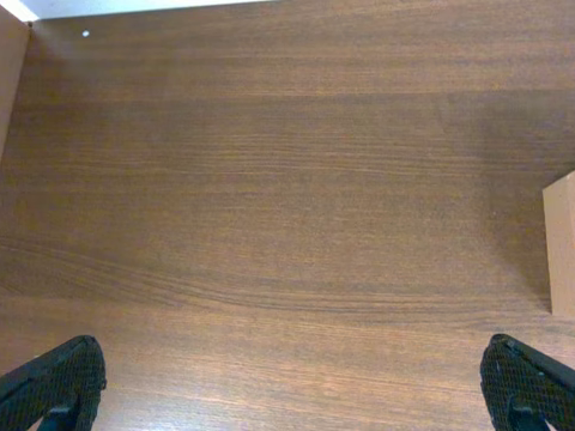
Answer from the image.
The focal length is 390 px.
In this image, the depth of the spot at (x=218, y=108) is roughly 0.521 meters.
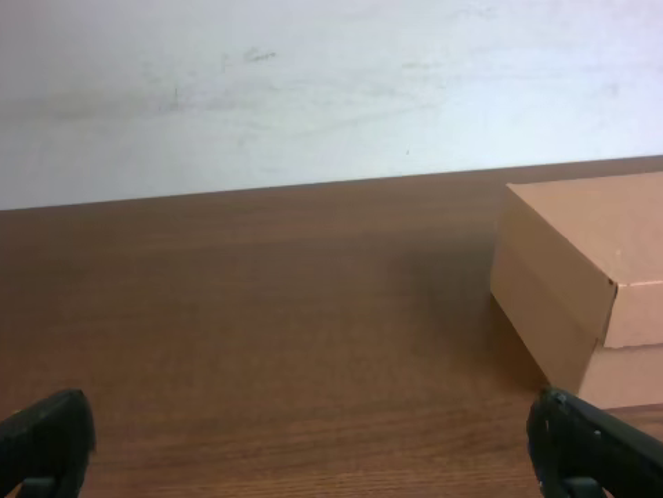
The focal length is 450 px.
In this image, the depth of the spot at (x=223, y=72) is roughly 0.550 meters.
